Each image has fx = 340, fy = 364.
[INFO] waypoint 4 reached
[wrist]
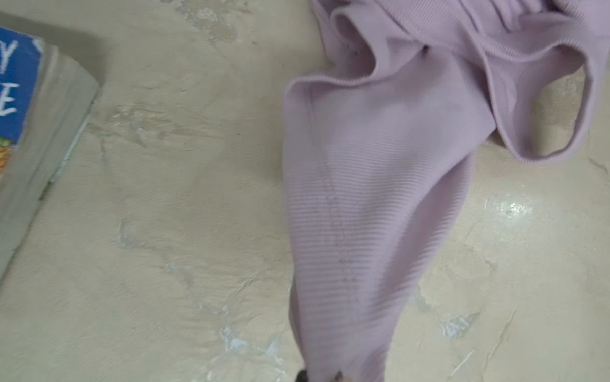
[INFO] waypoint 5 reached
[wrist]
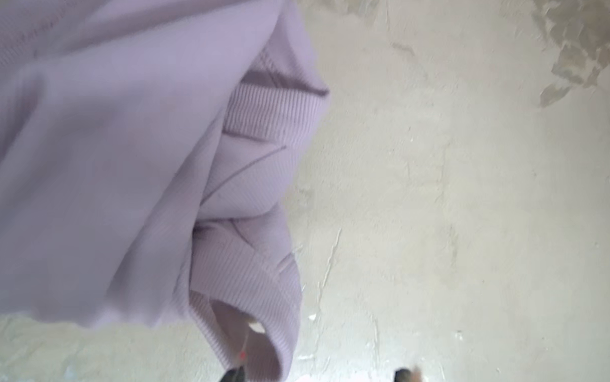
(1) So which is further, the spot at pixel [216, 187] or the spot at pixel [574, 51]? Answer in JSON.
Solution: {"estimate": "spot at pixel [574, 51]"}
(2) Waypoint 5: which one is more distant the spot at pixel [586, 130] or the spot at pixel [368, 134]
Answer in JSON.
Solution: {"estimate": "spot at pixel [586, 130]"}
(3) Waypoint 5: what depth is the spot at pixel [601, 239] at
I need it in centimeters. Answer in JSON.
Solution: {"estimate_cm": 26.6}
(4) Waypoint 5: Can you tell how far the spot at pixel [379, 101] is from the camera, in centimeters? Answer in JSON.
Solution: {"estimate_cm": 23.0}
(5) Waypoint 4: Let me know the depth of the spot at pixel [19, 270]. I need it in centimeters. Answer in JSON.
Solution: {"estimate_cm": 20.2}
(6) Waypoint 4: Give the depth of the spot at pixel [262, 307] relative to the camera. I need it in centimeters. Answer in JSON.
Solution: {"estimate_cm": 21.0}
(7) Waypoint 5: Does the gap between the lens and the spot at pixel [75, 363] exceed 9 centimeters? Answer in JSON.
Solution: {"estimate": true}
